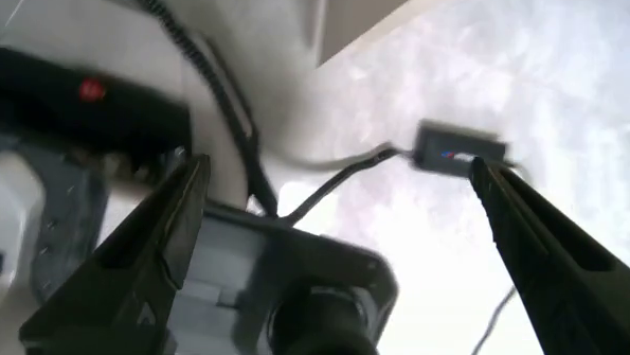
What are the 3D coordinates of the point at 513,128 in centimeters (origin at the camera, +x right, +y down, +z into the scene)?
(48.1, -11.8, 83.5)

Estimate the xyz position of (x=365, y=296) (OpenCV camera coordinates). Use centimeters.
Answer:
(4.9, 11.5, 33.7)

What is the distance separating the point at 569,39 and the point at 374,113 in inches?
19.58

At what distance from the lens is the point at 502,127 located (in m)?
0.830

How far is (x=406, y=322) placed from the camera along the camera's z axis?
3.166ft

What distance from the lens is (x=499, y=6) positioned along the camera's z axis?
761mm

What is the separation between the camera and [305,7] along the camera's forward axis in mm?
707

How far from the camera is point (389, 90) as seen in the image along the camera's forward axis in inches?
30.59

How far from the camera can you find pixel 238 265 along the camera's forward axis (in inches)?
12.67

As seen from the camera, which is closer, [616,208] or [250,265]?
[250,265]

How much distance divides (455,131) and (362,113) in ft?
0.755

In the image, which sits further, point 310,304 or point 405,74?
point 405,74

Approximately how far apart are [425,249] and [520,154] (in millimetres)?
336

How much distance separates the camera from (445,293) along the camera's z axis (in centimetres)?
94.3

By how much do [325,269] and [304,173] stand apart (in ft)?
1.616

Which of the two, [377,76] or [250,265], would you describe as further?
[377,76]

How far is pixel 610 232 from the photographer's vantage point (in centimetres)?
97.0

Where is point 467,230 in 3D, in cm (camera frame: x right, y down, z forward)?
(39.4, 13.7, 89.4)

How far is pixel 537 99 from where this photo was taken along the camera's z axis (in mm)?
826

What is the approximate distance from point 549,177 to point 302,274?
842 millimetres

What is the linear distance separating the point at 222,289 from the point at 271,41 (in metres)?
0.544
